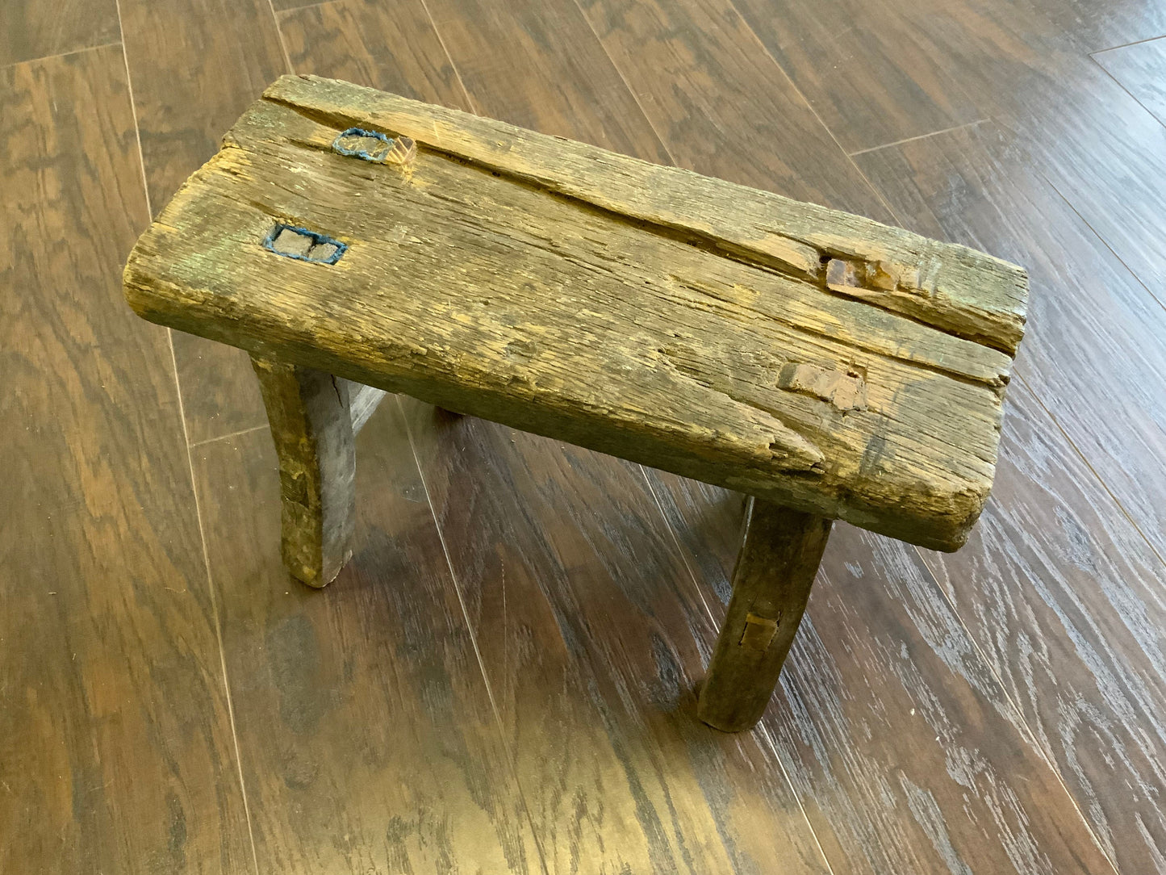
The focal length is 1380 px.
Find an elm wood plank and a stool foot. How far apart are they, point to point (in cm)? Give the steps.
Elm wood plank: pixel (588, 315), depth ≈ 71.5 cm
Stool foot: pixel (762, 613), depth ≈ 80.3 cm
Offset across the image ≈ 19.4 cm
Depth offset = 80.3 − 71.5 = 8.8 cm
Straight-line distance = √(offset across the image² + depth offset²) = √(19.4² + 8.8²) = 21.3 cm
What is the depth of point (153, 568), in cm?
97.1
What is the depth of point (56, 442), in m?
1.028
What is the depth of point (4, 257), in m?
1.137
